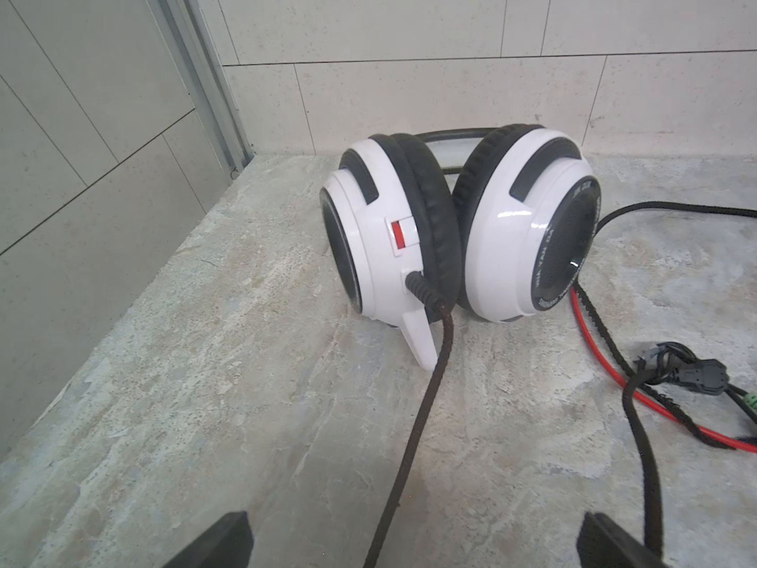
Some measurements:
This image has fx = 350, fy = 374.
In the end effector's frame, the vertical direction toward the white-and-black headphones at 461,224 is up.
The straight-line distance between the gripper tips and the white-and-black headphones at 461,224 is 0.126 m.
